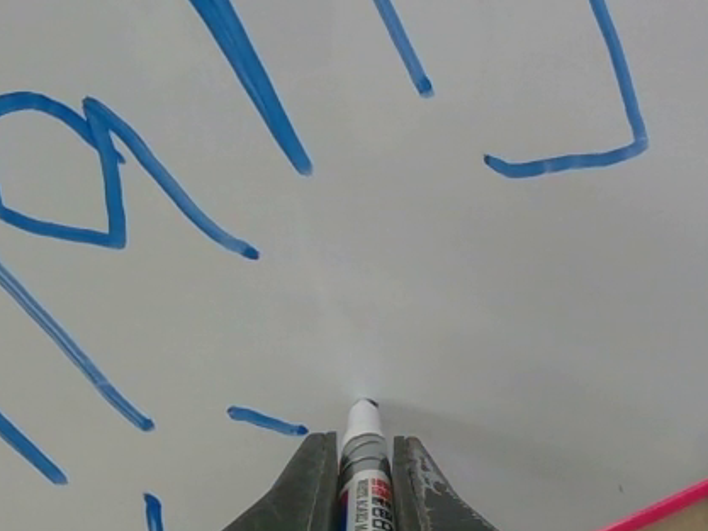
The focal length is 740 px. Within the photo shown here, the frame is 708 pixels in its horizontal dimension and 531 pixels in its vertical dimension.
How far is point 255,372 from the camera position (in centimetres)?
18.4

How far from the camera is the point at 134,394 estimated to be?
182 mm

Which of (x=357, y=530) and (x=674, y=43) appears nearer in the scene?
(x=357, y=530)

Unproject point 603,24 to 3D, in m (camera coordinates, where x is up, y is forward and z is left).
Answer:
(0.054, 0.168, -0.056)

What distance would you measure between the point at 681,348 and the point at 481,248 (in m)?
0.063

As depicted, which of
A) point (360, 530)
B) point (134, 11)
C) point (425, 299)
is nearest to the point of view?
point (360, 530)

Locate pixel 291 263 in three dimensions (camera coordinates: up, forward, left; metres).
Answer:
(0.000, 0.177, 0.015)

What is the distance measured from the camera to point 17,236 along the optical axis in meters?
0.167

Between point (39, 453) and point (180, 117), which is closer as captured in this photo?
point (180, 117)

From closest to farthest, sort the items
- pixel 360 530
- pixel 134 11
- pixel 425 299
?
pixel 360 530 → pixel 134 11 → pixel 425 299

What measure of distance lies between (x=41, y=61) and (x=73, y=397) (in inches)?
3.06

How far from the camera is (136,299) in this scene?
175mm

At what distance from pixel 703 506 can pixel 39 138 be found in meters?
0.215

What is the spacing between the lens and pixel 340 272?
18.0 centimetres

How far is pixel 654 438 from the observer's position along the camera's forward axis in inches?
7.90

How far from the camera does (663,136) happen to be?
0.176m

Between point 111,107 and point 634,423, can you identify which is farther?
point 634,423

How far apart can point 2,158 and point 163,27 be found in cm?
4.4

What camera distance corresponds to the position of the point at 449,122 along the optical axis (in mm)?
171

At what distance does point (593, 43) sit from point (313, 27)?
63 millimetres

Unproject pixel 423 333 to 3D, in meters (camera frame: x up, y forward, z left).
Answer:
(-0.017, 0.186, -0.018)

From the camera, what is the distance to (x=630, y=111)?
17.4cm

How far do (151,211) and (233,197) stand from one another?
0.72 inches
